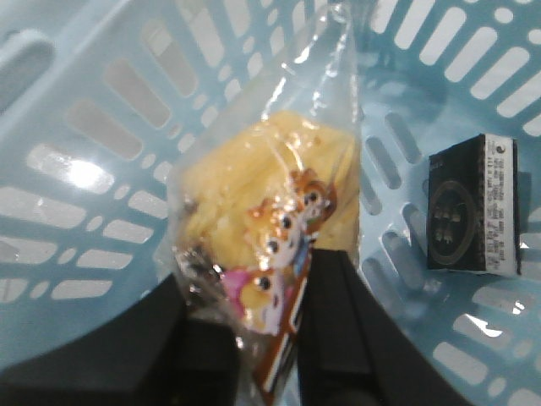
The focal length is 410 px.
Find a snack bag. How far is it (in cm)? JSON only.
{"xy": [264, 190], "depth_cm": 10.3}
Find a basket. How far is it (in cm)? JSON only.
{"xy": [113, 84], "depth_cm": 15.4}
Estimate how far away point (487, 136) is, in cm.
22.6
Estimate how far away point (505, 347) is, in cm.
18.6
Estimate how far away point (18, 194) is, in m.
0.15
